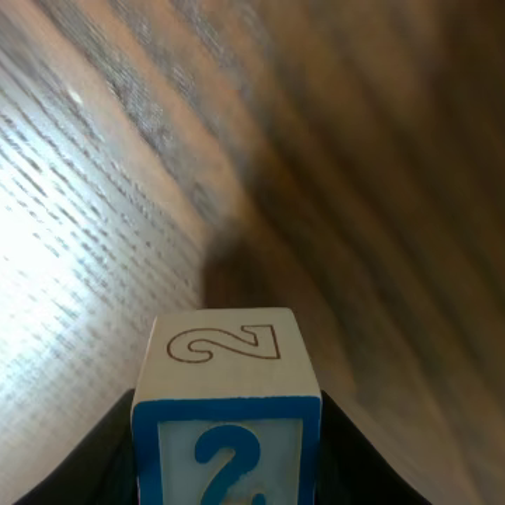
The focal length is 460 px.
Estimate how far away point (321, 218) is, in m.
0.108
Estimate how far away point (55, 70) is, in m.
0.096
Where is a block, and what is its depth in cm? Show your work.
Position in the image: (226, 406)
Opposite edges: (132, 406), (320, 406)
Size in pixels = 320 - 132 = 188 px
Physical size: about 3.0 cm
Depth = focal length * physical size / size in pixels = 460 * 3.0 / 188 = 7.3 cm
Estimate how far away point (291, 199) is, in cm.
10.7
